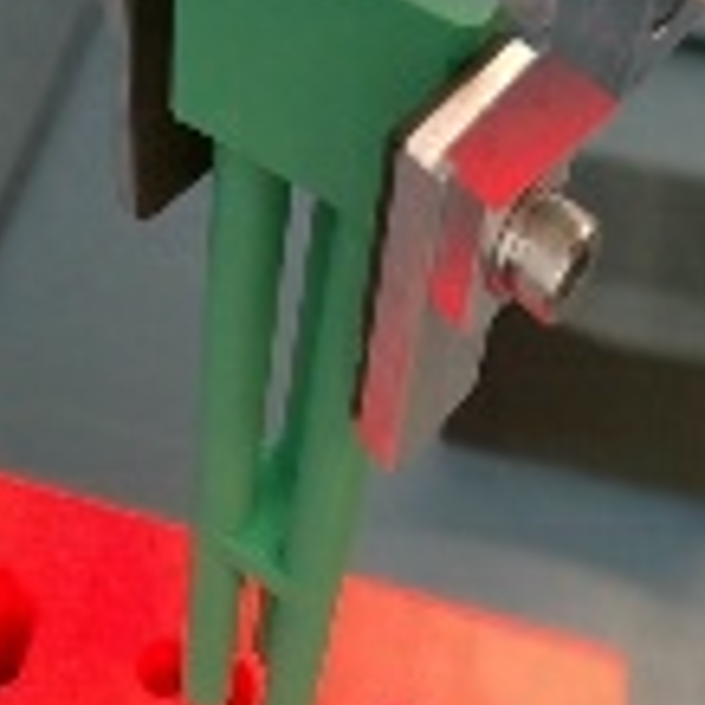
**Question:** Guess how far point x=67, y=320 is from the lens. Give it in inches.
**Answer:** 16.8in from the camera.

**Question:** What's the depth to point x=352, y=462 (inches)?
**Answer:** About 6.9in from the camera.

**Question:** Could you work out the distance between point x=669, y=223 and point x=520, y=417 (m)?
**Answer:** 0.106m or so.

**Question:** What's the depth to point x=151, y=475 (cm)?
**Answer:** I'd say 38.9cm.

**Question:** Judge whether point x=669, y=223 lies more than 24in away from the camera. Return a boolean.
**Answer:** False

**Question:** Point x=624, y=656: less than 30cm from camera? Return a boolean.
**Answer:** False

